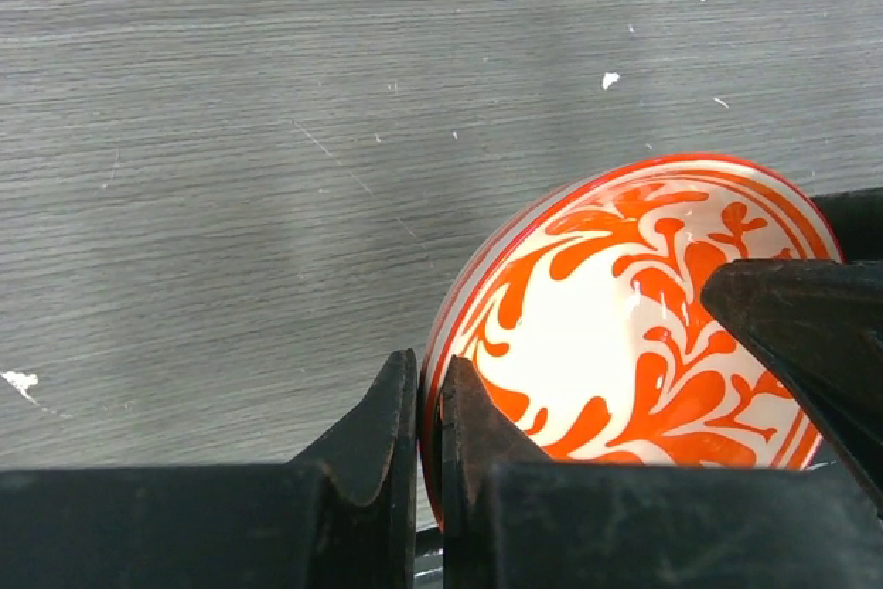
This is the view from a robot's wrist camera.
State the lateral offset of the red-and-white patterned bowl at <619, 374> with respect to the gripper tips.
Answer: 5.5 centimeters right
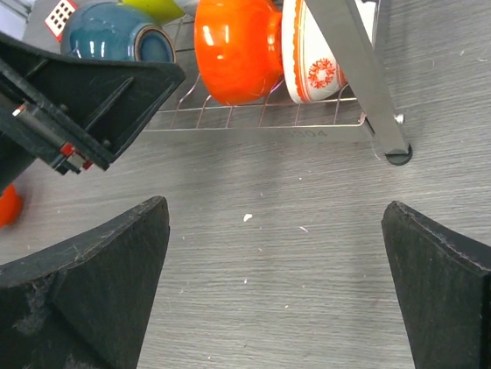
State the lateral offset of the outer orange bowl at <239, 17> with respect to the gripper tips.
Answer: 3.1 centimeters left
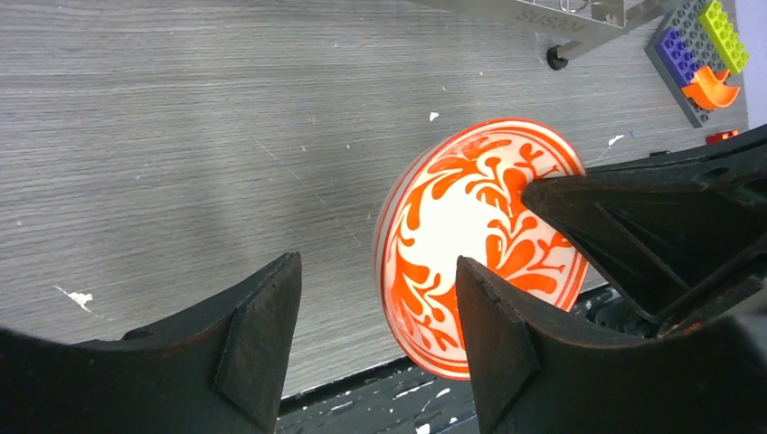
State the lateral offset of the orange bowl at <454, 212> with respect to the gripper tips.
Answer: 4.0 centimeters right
